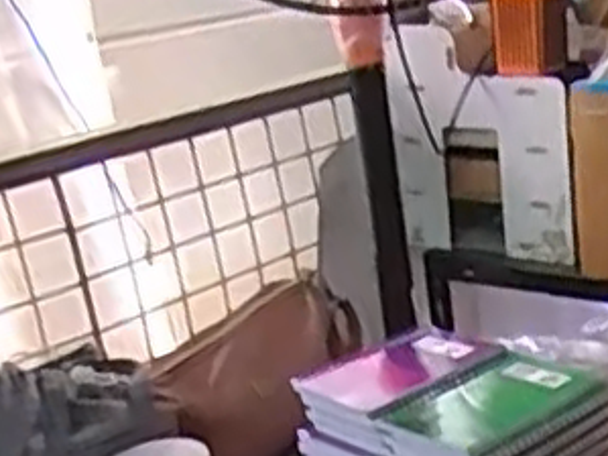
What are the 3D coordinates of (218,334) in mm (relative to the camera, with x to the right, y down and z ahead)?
(-87, 112, 1304)

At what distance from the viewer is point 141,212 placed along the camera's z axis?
131.6 centimetres

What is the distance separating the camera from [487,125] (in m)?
1.381

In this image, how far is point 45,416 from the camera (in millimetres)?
1062

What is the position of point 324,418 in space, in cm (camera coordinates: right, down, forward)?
(1.4, 12.9, 83.1)

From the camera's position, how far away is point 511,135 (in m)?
1.369

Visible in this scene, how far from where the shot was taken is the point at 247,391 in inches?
49.58

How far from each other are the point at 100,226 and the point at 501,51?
0.486m

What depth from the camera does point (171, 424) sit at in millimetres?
1161

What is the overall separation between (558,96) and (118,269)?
0.495 meters

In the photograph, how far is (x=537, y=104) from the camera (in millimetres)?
1325

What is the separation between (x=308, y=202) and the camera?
1441mm

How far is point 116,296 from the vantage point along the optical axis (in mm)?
1312

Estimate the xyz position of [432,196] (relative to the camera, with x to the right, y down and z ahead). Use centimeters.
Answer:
(15.4, -3.8, 146.4)
